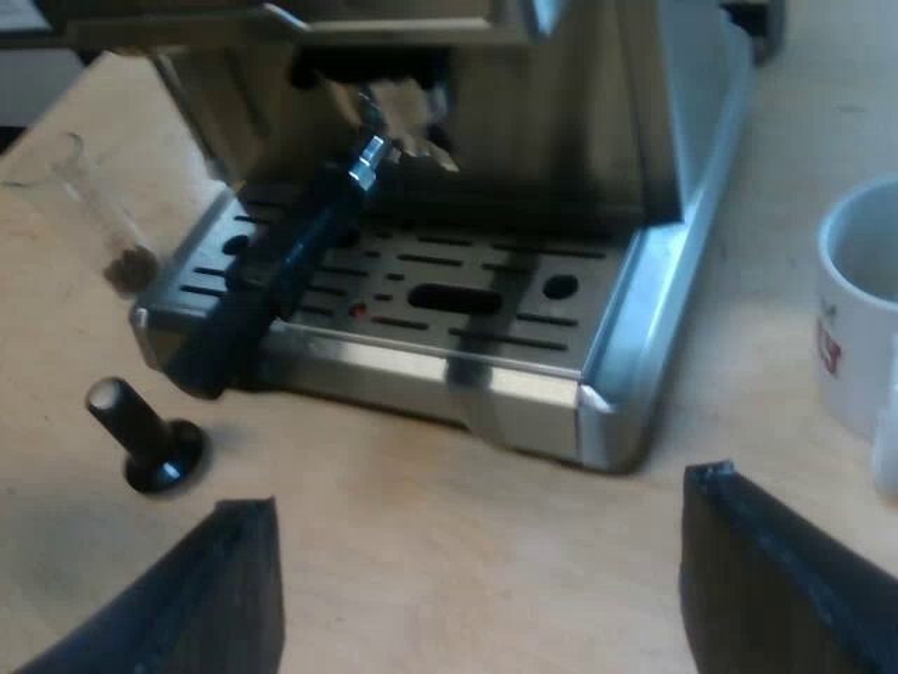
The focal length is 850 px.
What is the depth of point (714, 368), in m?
0.463
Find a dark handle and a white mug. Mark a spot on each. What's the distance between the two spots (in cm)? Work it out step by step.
Dark handle: at (281, 275), depth ≈ 35.1 cm
White mug: at (859, 316), depth ≈ 35.8 cm
Gap in the image plane ≈ 23.9 cm
Depth gap = 35.8 - 35.1 = 0.7 cm
Distance = √(gap in the image plane² + depth gap²) = √(23.9² + 0.7²) = 23.9 cm
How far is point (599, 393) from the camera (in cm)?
40.4
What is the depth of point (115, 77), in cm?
87.4
